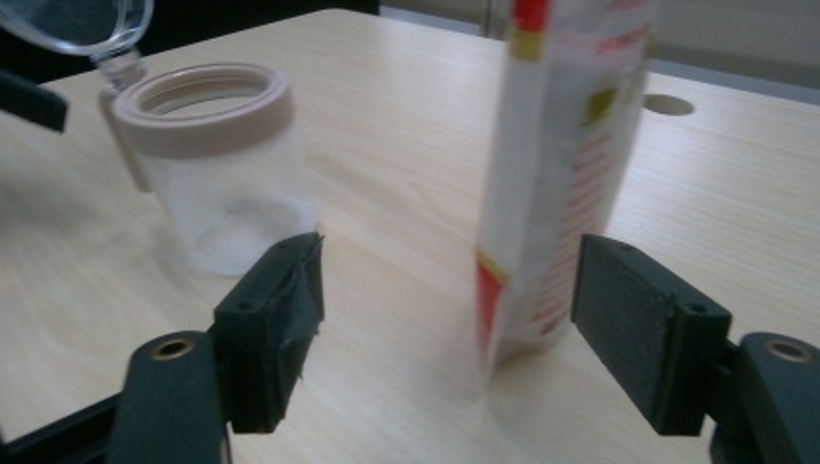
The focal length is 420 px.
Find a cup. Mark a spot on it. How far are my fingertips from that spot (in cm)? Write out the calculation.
Where the fingertips would meet: at (442, 256), depth ≈ 11.2 cm
Cup: at (204, 116), depth ≈ 17.5 cm
Ahead = object depth − fingertip depth = 17.5 − 11.2 = 6.3 cm
Right of the fingertips ≈ -9.4 cm
Down from the fingertips ≈ -5.5 cm
Total distance = √(ahead² + right² + down²) = √(6.3² + (-9.4)² + (-5.5)²) = 12.6 cm
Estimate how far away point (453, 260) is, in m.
0.239
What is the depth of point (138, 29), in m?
0.209
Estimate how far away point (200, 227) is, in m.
0.211
